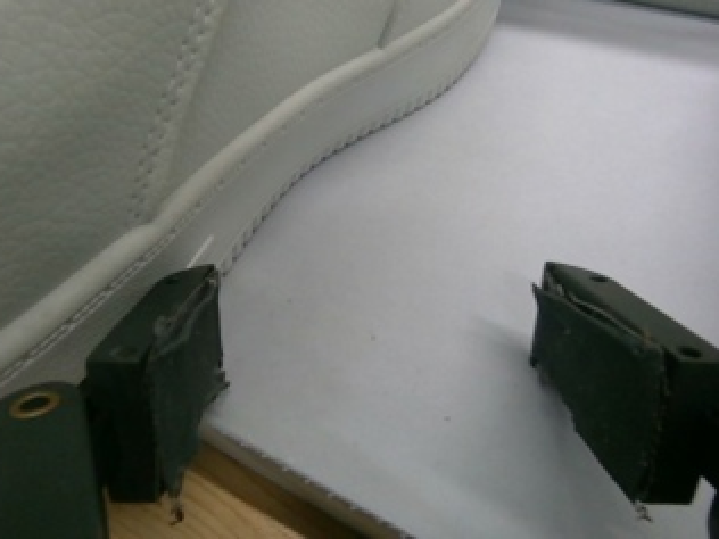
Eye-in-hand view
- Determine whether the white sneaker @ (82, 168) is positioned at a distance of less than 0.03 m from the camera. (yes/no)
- No
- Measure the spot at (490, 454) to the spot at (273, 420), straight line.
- Approximately 0.043 m
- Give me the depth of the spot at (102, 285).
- Approximately 0.075 m
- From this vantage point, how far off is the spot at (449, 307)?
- Approximately 0.117 m
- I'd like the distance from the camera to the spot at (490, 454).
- Approximately 0.096 m
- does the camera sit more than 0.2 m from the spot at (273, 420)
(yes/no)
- No
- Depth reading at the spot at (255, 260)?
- Approximately 0.124 m
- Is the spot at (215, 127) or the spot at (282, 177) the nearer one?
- The spot at (215, 127)
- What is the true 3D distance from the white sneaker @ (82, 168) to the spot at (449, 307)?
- Approximately 0.082 m
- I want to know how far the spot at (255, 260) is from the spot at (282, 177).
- Approximately 0.023 m
